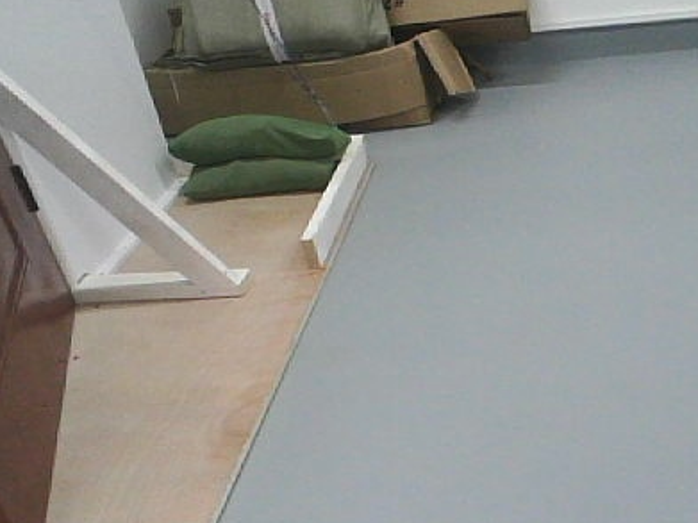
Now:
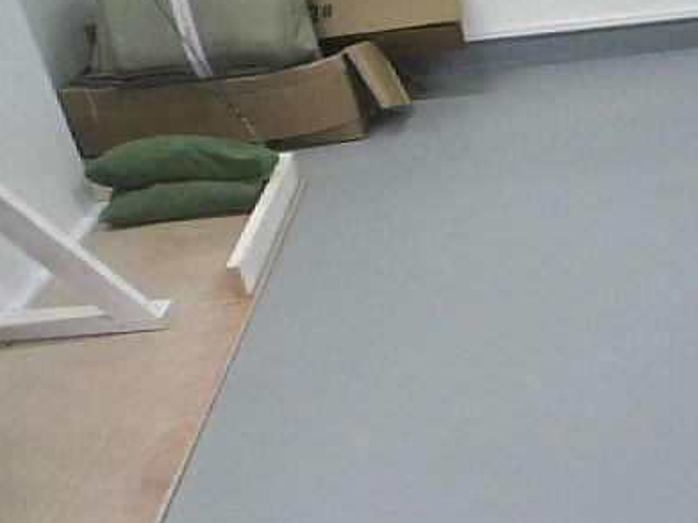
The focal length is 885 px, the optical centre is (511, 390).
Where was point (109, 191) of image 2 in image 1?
[190, 167]
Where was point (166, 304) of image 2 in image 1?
[244, 273]
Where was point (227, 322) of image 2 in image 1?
[300, 291]
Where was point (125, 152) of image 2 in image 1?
[206, 130]
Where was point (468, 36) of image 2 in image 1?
[535, 27]
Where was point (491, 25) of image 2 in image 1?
[558, 16]
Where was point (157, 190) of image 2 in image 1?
[236, 166]
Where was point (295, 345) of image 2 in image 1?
[364, 314]
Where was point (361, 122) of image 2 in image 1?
[428, 108]
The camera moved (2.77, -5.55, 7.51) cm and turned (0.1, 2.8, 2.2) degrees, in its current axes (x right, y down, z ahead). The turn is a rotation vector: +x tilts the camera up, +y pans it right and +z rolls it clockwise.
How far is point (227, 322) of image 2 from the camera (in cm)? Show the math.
In image 1: (300, 291)
Lens distortion: small
Corrected for the turn = (300, 291) rotated by (-0.1, -2.8, -2.2) degrees = (250, 300)
Disparity in x = 250 - 227 = 23 px
Pixels from centre = 250 - 511 = -261 px
Depth = (focal length * move right - pixels from centre * move ahead) / disparity = (885 * 2.77 - (-261) * 7.51) / 23 = (2451.45 - (-1960.11)) / 23 = 4411.56 / 23 = 191.8 cm
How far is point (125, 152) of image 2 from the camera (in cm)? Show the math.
In image 1: (206, 130)
Lens distortion: small
Corrected for the turn = (206, 130) rotated by (-0.1, -2.8, -2.2) degrees = (147, 140)
Disparity in x = 147 - 125 = 22 px
Pixels from centre = 147 - 511 = -364 px
Depth = (focal length * move right - pixels from centre * move ahead) / disparity = (885 * 2.77 - (-364) * 7.51) / 22 = (2451.45 - (-2733.64)) / 22 = 5185.09 / 22 = 235.7 cm
